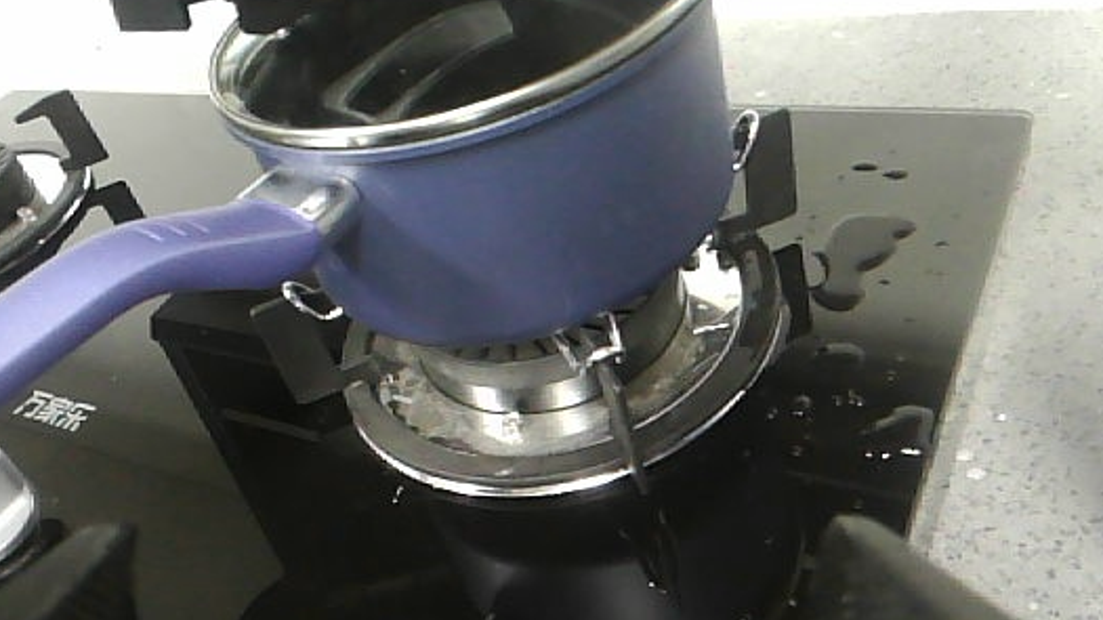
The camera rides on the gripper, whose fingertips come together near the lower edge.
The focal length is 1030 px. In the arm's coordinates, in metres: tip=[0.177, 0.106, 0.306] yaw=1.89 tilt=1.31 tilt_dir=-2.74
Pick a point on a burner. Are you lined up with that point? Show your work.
Burner: at (564, 394)
Where the gripper would land, going straight down: below the picture
Gap right in the picture ≈ -0.013 m
Gap up in the picture ≈ 0.193 m
Picture right, in the arm's axes = (cos(yaw), sin(yaw)) = (cos(1.89), sin(1.89)) = (-0.314, 0.949)
Picture up, in the arm's axes = (-sin(yaw), cos(yaw)) = (-0.949, -0.314)
Move = gap right × picture right + gap up × picture up = -0.013 × (-0.314, 0.949) + 0.193 × (-0.949, -0.314) = (-0.179, -0.073) m
New position = tip + move = (0.177, 0.106) + (-0.179, -0.073) = (-0.002, 0.033) m
Length of the move = √((-0.179)² + (-0.073)²) = 0.193 m
Lined up (within 0.02 m)? 0.193 ≥ 0.02, so no
